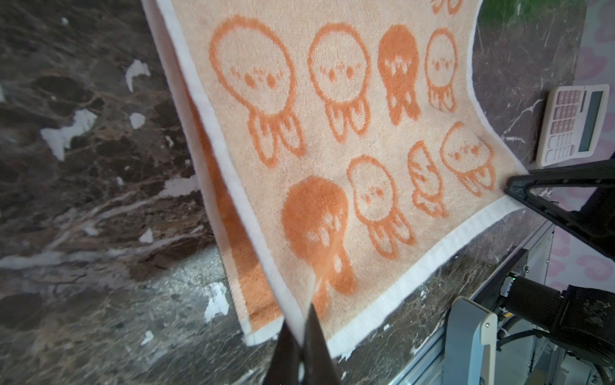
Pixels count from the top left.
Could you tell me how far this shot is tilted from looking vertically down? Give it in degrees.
34°.
